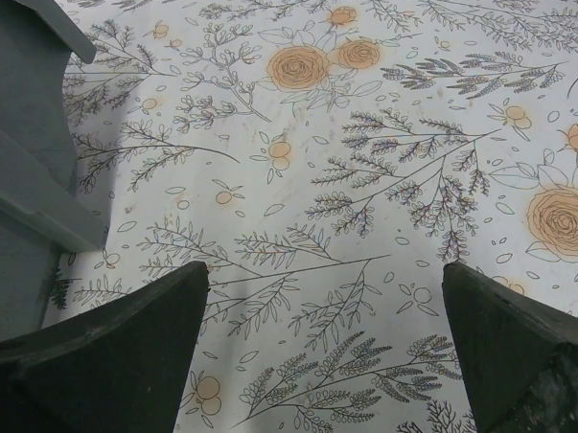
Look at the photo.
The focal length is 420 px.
in the picture how much farther away the spot at pixel (427, 421) is than the spot at pixel (198, 289)
(Unit: millimeters)
22 mm.
What's the camera depth reading for the spot at pixel (98, 386)?
1. 147 mm 2. 84 mm
2
In this picture, how far from the camera is the spot at pixel (352, 23)?
1. 281 mm 2. 2702 mm 3. 1271 mm 4. 597 mm
1
Give me the depth of the spot at pixel (490, 274).
1. 272 mm 2. 134 mm 3. 191 mm
3
Compared with the spot at pixel (20, 270), is the spot at pixel (150, 130) closer to the camera?
1. Yes 2. No
2
